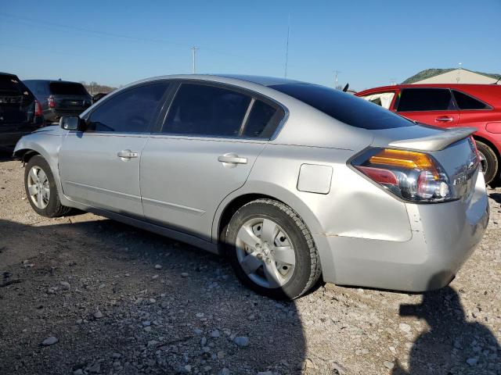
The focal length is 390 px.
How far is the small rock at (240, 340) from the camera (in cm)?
229.7
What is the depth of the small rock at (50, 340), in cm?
222.3
